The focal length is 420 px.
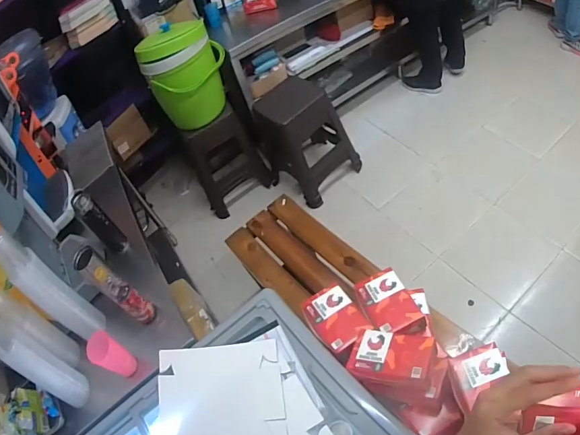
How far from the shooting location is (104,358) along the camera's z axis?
81.0cm

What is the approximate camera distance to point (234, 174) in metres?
2.215

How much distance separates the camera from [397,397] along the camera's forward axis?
2.740 ft

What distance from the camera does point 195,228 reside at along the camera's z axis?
224.7cm

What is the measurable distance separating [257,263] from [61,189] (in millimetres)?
754

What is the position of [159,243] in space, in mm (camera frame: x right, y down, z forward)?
(-687, 146, 2083)

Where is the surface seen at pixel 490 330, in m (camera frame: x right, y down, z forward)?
(0.760, 0.472, 1.464)

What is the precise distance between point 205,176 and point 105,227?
1116 mm

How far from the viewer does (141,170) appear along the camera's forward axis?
243.8 centimetres

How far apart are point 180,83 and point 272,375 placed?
130.1cm

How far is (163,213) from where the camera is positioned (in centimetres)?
242.1

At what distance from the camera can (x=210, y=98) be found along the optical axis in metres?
1.788

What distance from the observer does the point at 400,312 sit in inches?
37.62

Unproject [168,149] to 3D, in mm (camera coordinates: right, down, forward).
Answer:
(-725, -364, 2333)

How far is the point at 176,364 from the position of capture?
2.779 ft
